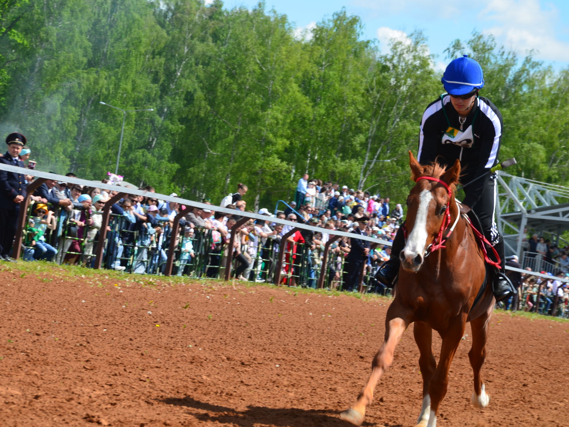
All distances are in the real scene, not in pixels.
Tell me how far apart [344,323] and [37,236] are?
17.5ft

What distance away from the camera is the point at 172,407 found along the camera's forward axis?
928 cm

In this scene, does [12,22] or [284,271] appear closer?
[284,271]

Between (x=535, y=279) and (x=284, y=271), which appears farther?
(x=535, y=279)

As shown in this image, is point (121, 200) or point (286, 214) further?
point (286, 214)

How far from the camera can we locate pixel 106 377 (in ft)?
33.6

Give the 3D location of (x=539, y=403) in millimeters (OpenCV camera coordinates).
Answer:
(2642, 1971, 13153)

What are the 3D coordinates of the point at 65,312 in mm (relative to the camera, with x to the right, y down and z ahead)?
(-2505, 1129, 14451)

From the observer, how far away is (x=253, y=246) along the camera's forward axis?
93.4 ft

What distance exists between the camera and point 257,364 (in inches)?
520

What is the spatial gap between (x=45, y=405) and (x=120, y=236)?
48.8 ft

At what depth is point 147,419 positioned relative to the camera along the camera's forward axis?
8431 mm

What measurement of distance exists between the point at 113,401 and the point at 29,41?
2840 inches

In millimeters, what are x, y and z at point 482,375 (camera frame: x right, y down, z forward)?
(2505, 2043, 16035)

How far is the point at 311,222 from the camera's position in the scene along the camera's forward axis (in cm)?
3426

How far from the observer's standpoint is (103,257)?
2276 cm

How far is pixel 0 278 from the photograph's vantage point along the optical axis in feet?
54.9

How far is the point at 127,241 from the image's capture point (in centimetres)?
2342

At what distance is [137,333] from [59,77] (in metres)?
66.5

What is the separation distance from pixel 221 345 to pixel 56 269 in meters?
6.16

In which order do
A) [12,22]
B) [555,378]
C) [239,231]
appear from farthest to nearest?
[12,22], [239,231], [555,378]

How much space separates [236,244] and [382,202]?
27.3 metres

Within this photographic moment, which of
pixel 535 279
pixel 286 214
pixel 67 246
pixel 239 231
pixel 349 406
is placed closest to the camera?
pixel 349 406
